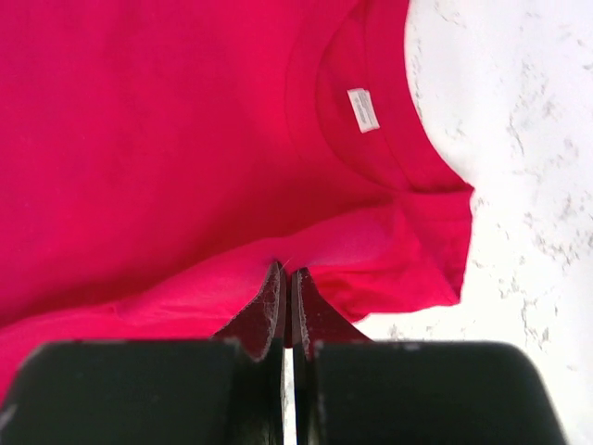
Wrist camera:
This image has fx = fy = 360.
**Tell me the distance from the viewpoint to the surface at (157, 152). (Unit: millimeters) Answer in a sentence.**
The surface at (157, 152) is at a depth of 242 mm.

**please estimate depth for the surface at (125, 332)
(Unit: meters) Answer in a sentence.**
The surface at (125, 332) has a depth from the camera of 0.260 m.

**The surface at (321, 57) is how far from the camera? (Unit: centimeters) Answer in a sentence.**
In camera coordinates, the surface at (321, 57) has a depth of 23.4 cm.

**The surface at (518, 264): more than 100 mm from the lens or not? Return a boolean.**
True

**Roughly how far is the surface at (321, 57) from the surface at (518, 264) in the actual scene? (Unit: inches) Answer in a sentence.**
The distance separating the surface at (321, 57) and the surface at (518, 264) is roughly 8.3 in.

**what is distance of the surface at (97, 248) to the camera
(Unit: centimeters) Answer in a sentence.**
The depth of the surface at (97, 248) is 25.5 cm.

